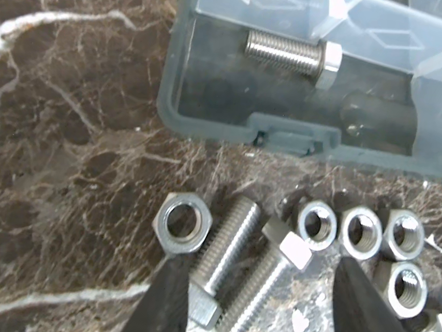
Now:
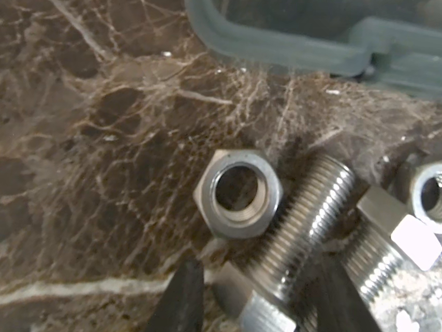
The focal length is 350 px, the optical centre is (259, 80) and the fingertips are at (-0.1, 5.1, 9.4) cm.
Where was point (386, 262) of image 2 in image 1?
[280, 267]
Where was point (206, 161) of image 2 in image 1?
[161, 202]
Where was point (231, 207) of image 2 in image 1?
[177, 235]
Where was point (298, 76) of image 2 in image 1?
[226, 144]
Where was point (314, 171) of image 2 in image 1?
[235, 207]
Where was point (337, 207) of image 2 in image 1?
[249, 232]
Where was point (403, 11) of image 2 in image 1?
[297, 101]
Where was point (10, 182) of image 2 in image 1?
[20, 218]
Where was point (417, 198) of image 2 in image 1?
[302, 226]
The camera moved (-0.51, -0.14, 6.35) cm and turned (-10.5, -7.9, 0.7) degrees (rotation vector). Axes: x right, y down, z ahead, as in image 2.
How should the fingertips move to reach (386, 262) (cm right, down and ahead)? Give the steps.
In image 1: (280, 267)
Lens distortion: small, but non-square pixels can throw off triangulation
Estimated depth ≈ 10.1 cm
Right of the camera ≈ 3.7 cm
Down from the camera ≈ 4.9 cm
Offset = (right, down, depth) - fingertips = (3.7, 4.9, 10.1) - (-0.1, 5.1, 9.4) = (3.8, -0.2, 0.7) cm
Would closing now pinch that exact spot? maybe
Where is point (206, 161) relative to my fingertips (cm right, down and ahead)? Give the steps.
In image 1: (161, 202)
Lens distortion: small, but non-square pixels can throw off triangulation
Estimated depth ≈ 11.2 cm
Right of the camera ≈ -1.7 cm
Down from the camera ≈ 2.4 cm
Offset = (right, down, depth) - fingertips = (-1.7, 2.4, 11.2) - (-0.1, 5.1, 9.4) = (-1.6, -2.7, 1.8) cm
Would closing now pinch that exact spot? no
